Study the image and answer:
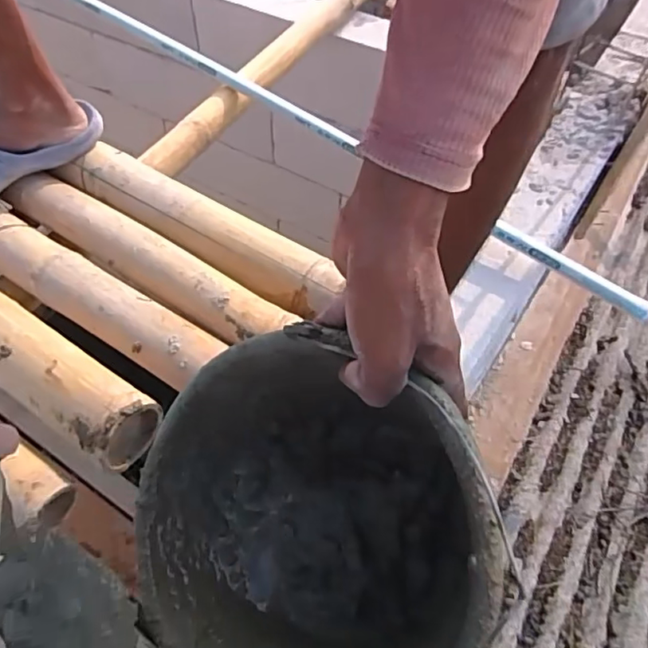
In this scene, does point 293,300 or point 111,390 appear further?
point 293,300

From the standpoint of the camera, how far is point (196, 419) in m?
0.428

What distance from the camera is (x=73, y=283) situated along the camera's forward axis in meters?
0.604

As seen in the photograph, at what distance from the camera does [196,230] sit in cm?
65.9

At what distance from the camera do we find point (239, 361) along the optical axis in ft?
1.316

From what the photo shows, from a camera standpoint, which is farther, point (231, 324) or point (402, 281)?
point (231, 324)

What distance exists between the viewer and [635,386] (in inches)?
64.78

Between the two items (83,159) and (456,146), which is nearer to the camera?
(456,146)

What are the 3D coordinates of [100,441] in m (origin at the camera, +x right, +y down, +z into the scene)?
(-0.205, 0.108, 0.494)

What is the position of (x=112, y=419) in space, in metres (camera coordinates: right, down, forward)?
(-0.195, 0.088, 0.499)

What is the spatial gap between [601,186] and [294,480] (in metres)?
0.825

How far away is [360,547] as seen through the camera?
1.383 ft

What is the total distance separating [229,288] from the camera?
24.02 inches

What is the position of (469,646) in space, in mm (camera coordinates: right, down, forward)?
(70, 158, 282)

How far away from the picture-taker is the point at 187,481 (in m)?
0.433

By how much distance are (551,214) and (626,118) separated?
24.4 centimetres

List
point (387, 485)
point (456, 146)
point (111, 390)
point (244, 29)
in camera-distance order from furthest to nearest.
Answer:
point (244, 29) → point (111, 390) → point (387, 485) → point (456, 146)

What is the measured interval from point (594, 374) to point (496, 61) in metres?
1.596

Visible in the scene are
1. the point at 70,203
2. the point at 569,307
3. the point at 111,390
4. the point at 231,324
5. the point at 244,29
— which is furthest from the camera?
the point at 569,307

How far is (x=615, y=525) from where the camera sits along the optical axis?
1.370 metres

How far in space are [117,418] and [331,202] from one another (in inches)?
40.85

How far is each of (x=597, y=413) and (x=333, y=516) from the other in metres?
1.352

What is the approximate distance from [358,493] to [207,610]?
0.143 m
